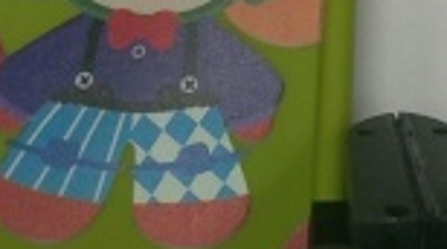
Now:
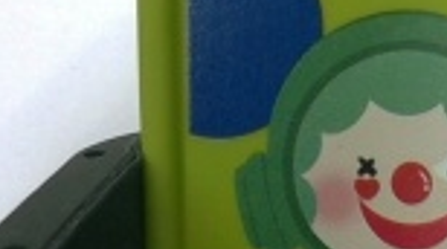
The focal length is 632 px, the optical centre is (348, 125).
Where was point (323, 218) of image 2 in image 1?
moved
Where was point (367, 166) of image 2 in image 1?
moved
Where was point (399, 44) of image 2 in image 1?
moved
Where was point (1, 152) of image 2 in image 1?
out of view
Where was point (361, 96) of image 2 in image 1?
moved
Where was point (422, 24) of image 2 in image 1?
moved
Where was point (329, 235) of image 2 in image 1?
moved
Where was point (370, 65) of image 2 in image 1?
moved
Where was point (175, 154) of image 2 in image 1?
moved
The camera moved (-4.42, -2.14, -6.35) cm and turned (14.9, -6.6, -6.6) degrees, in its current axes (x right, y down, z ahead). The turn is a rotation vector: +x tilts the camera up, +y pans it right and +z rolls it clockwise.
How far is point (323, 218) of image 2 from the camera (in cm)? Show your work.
In image 1: it moved, so can't triangulate
Estimated depth ≈ 8.1 cm
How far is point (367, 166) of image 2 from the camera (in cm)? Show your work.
In image 1: it moved, so can't triangulate
Estimated depth ≈ 8.1 cm
